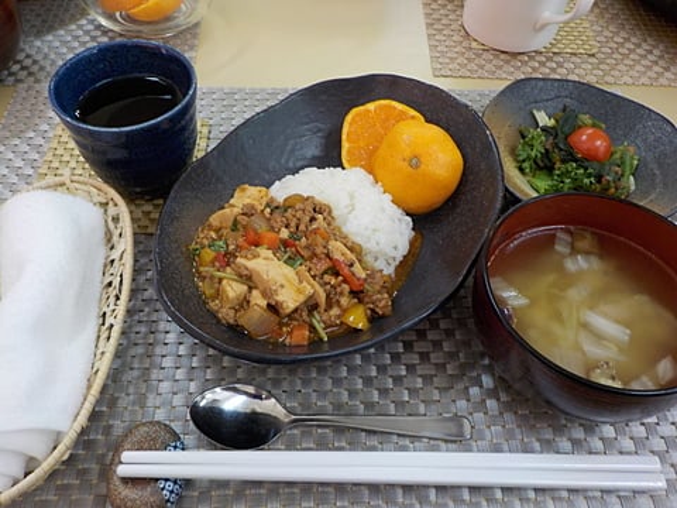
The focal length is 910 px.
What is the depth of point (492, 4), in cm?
61.9
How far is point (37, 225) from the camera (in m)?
0.445
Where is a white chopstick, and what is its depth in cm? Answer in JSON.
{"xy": [405, 467], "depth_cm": 39.7}
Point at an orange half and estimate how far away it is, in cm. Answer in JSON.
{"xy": [371, 130], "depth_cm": 52.5}
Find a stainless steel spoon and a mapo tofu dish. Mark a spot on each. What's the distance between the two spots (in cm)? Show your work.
Stainless steel spoon: at (271, 418), depth ~ 42.2 cm
Mapo tofu dish: at (285, 270), depth ~ 45.4 cm
Gap in the image plane ~ 6.9 cm
Depth gap = 45.4 - 42.2 = 3.2 cm
Straight-line distance = sqrt(gap in the image plane**2 + depth gap**2) = sqrt(6.9**2 + 3.2**2) = 7.6 cm
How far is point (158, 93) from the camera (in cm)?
51.3
